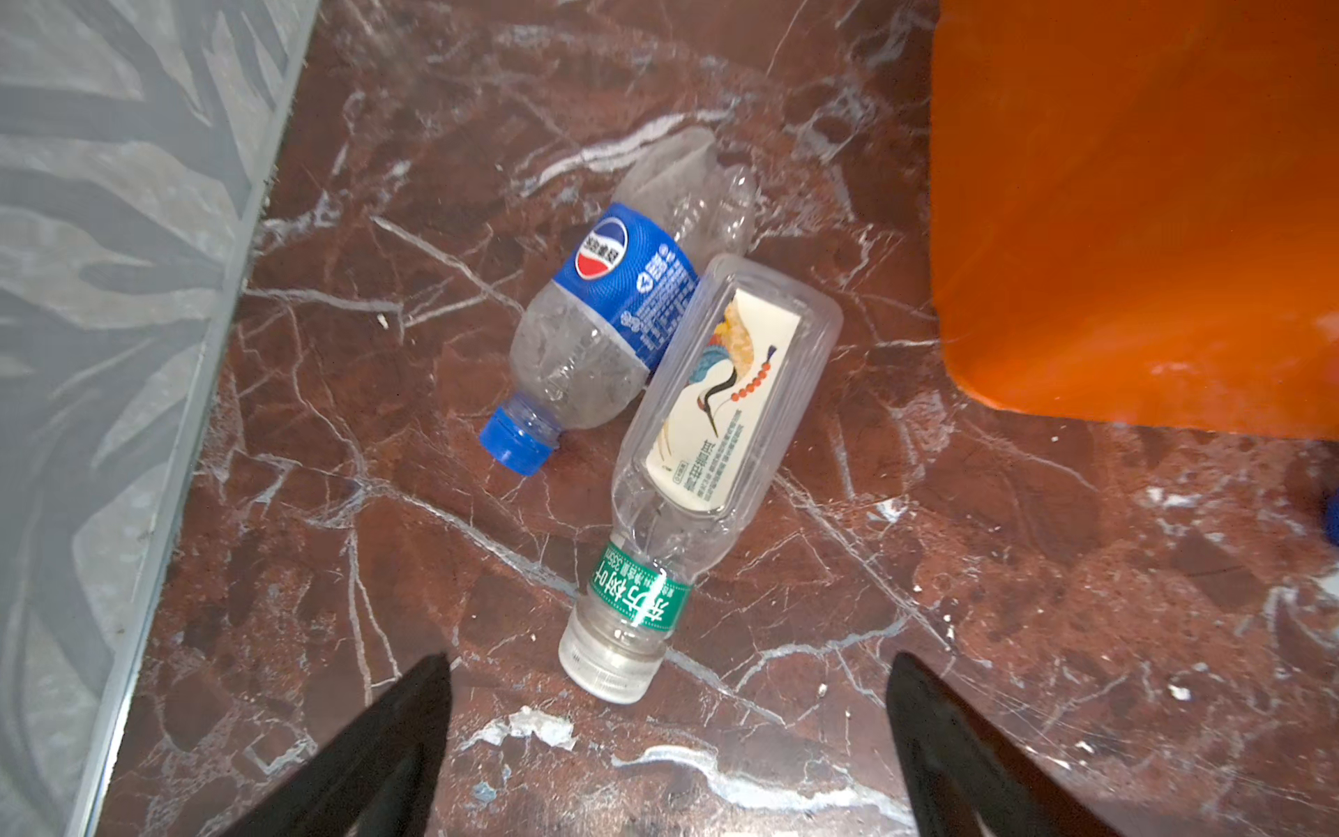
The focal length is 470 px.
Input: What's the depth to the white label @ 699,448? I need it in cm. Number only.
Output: 16.8
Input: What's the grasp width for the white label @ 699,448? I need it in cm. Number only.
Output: 2.8
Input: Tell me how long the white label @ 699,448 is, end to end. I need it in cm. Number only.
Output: 7.6
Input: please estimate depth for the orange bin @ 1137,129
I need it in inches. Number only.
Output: 4.2
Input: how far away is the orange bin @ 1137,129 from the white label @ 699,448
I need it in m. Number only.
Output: 0.134
